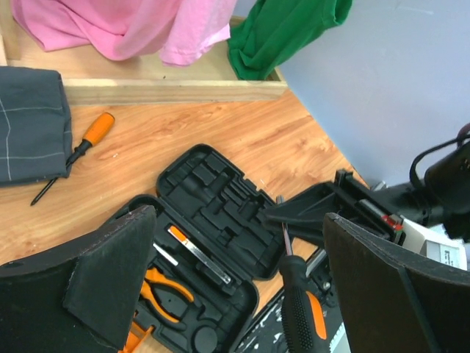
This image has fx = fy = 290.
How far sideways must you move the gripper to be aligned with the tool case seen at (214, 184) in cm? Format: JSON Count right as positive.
{"right_cm": -5.2}
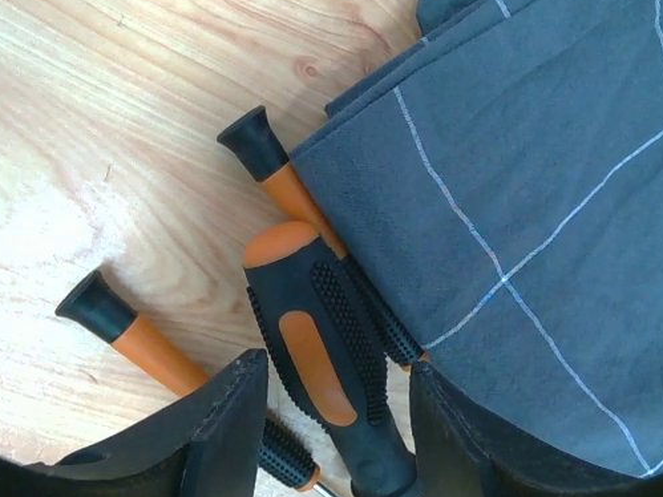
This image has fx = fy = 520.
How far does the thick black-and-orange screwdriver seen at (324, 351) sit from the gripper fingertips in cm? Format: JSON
{"value_cm": 1.2}
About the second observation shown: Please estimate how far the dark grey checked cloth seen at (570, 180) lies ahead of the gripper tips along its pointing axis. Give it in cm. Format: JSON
{"value_cm": 5.3}
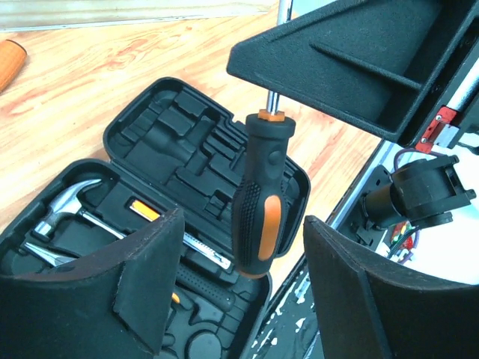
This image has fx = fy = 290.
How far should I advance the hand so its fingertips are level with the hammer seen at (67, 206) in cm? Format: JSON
{"value_cm": 7.7}
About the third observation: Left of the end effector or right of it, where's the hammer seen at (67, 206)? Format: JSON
{"value": "left"}
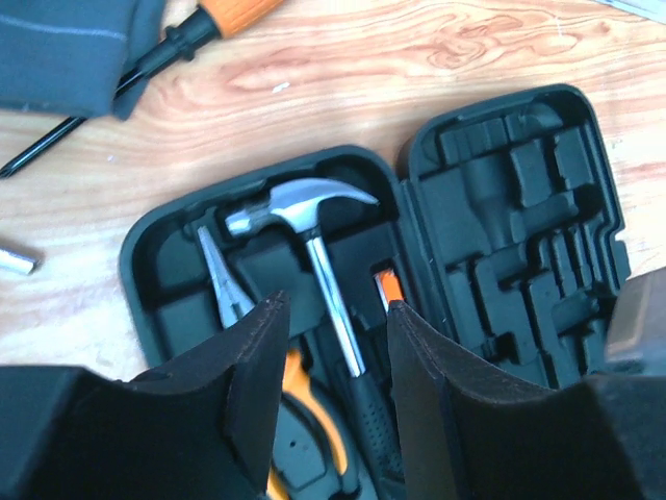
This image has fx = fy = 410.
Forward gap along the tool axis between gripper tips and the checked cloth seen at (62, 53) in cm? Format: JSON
{"value_cm": 8.9}
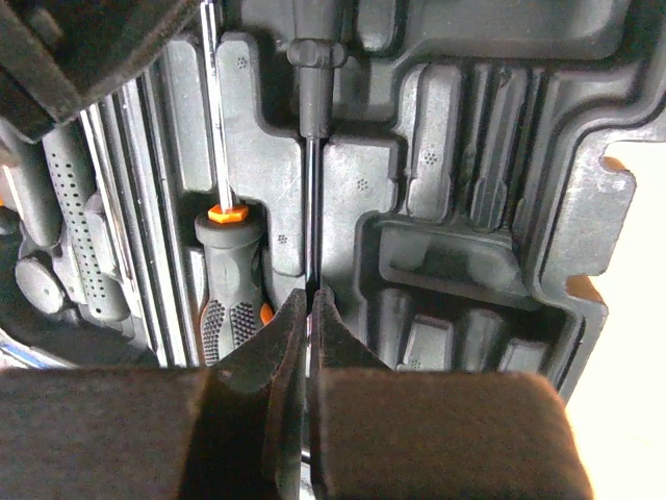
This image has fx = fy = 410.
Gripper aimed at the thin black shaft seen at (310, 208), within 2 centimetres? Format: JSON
{"value": false}
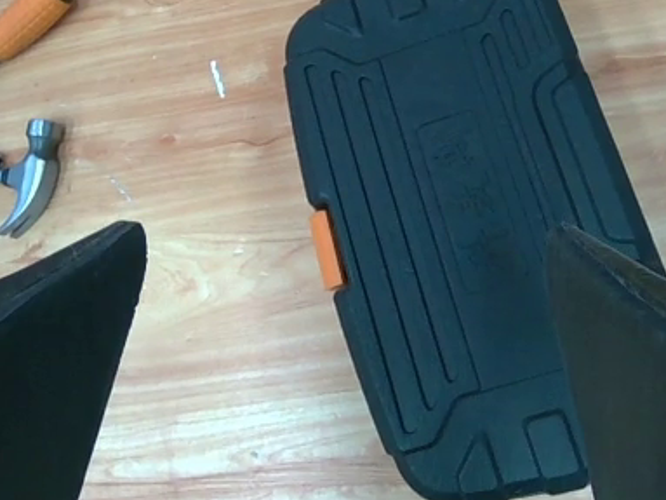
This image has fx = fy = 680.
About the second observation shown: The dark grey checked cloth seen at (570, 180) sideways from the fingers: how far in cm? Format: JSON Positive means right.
{"right_cm": 7.2}
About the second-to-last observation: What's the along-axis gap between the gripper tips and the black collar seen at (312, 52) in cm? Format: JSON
{"value_cm": 2.8}
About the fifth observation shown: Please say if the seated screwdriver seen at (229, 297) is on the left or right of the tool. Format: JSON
{"value": "left"}
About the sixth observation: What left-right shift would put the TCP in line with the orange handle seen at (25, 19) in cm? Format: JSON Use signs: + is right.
{"right_cm": -21.5}
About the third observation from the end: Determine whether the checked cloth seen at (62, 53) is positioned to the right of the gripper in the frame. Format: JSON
{"value": false}
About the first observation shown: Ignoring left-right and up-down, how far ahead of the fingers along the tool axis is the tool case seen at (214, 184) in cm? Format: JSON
{"value_cm": 24.9}
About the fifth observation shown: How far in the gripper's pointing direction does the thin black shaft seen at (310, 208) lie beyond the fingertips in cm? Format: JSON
{"value_cm": 1.2}
